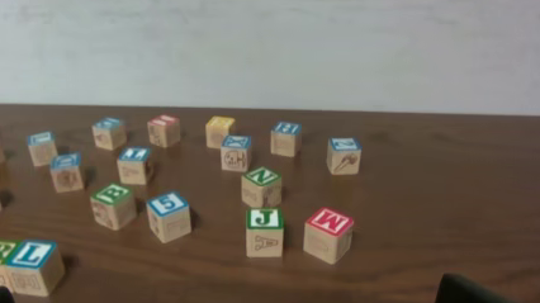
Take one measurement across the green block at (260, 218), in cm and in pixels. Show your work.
Real size: about 2.9 cm
Endpoints: (247, 218), (282, 218)
Size in pixels = 282 - 247 = 35 px
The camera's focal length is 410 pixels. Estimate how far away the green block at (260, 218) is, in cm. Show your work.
Depth = focal length * real size / size in pixels = 410 * 2.9 / 35 = 34.0 cm
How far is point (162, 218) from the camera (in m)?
0.355
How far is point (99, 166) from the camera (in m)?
0.493
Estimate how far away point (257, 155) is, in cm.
50.1
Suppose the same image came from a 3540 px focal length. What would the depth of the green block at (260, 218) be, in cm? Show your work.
Depth = focal length * real size / size in pixels = 3540 * 2.9 / 35 = 293.3 cm
